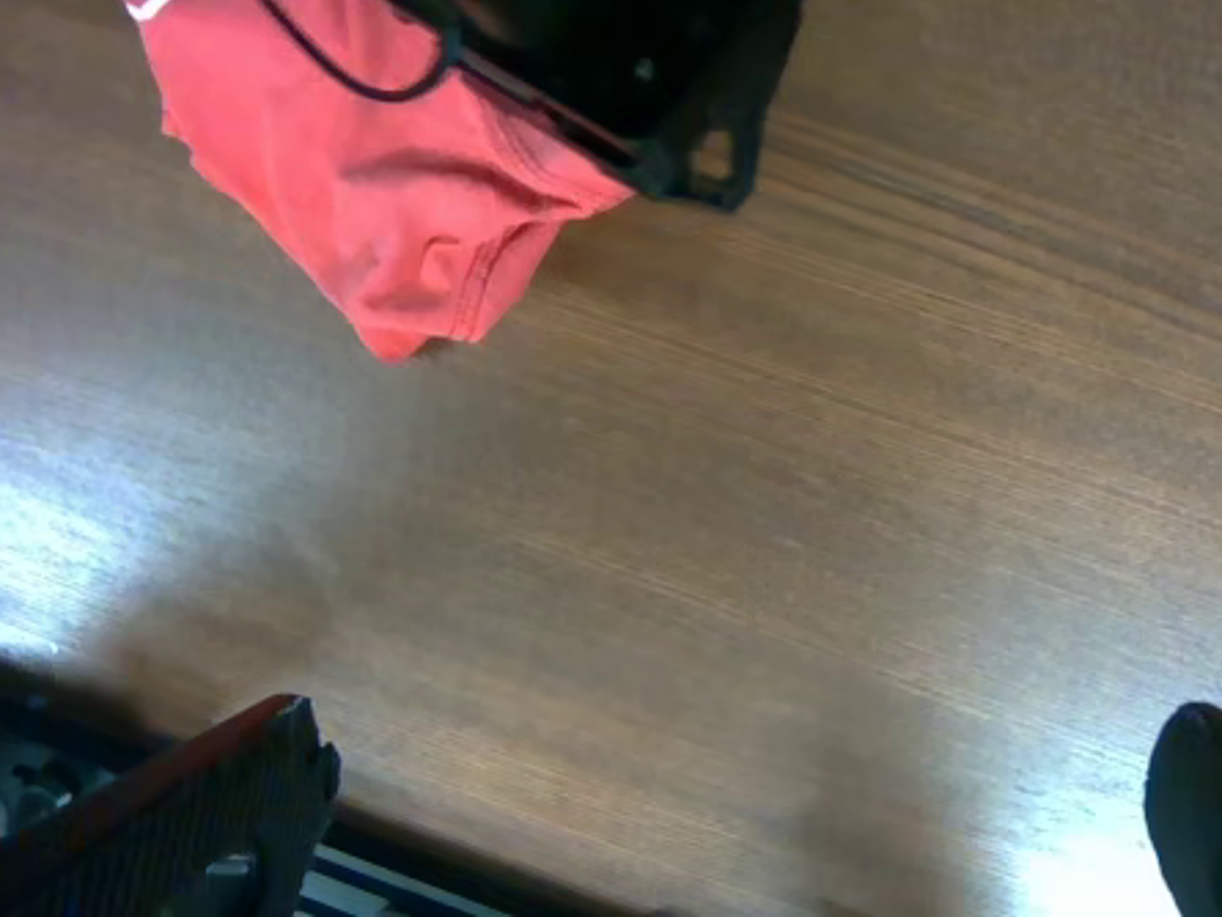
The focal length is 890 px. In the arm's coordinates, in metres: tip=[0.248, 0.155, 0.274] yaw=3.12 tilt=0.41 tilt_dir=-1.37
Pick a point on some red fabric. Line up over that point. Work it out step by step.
Red fabric: at (418, 193)
Going straight down, the gripper lands at: (804, 486)
Error right in the image ≈ -0.143 m
Error up in the image ≈ 0.114 m
Image right, in the arm's axes = (cos(yaw), sin(yaw)) = (cos(3.12), sin(3.12)) = (-1.000, 0.022)
Image up, in the arm's axes = (-sin(yaw), cos(yaw)) = (-0.022, -1.000)
Move = error right × image right + error up × image up = -0.143 × (-1.000, 0.022) + 0.114 × (-0.022, -1.000) = (0.140, -0.117) m
New position = tip + move = (0.248, 0.155) + (0.140, -0.117) = (0.388, 0.038) m
Distance to move = √(0.140² + (-0.117)²) = 0.182 m
Lined up before moving (within 0.02 m)? 0.182 ≥ 0.02, so no
